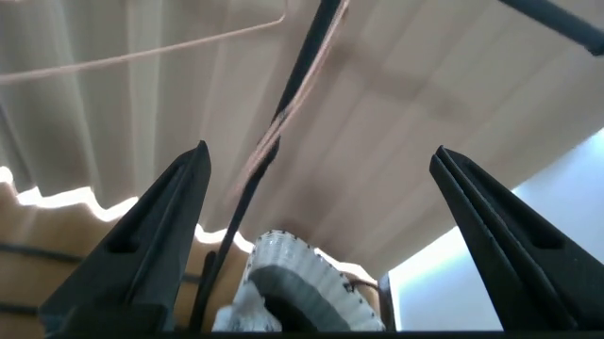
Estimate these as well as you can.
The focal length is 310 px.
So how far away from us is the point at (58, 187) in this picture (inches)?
Roughly 38.9 inches.
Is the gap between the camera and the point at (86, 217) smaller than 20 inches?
nope
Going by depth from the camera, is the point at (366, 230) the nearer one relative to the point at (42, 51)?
nope
